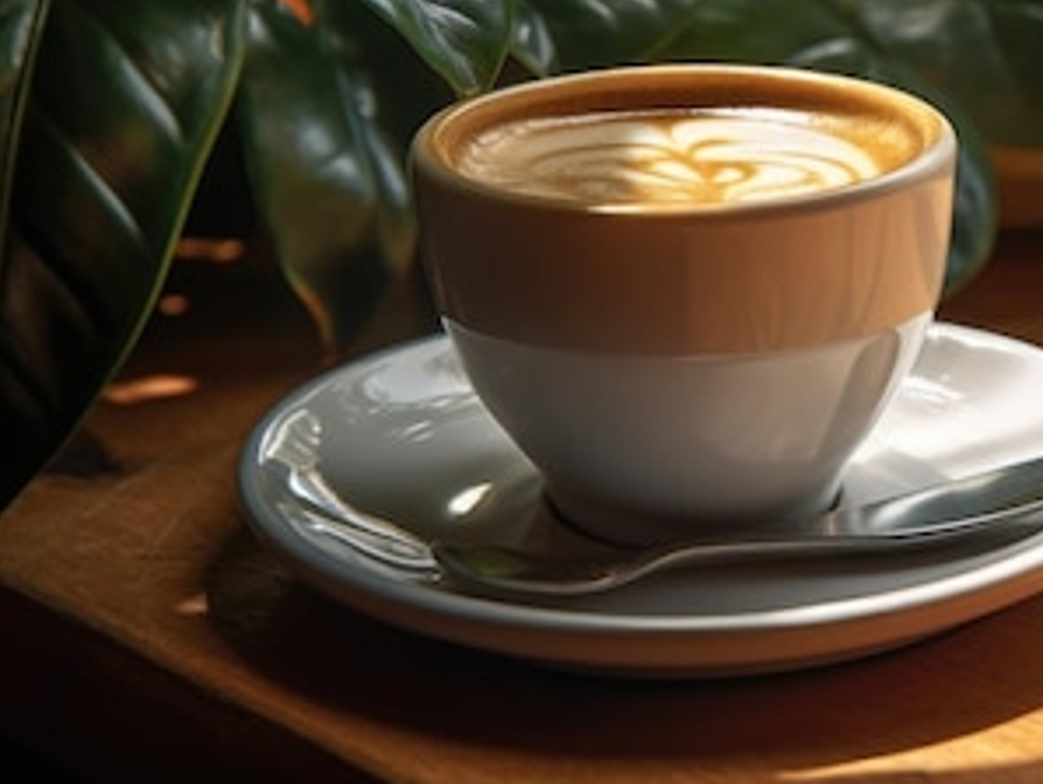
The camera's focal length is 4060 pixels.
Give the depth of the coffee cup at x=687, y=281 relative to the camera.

641 millimetres

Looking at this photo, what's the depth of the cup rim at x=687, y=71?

715 millimetres

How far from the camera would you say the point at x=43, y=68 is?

690 millimetres

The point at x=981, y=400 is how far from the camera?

734 millimetres

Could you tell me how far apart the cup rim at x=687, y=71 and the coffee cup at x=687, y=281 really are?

82 millimetres

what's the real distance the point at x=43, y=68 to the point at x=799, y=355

143 millimetres

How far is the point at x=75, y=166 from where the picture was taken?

676 millimetres

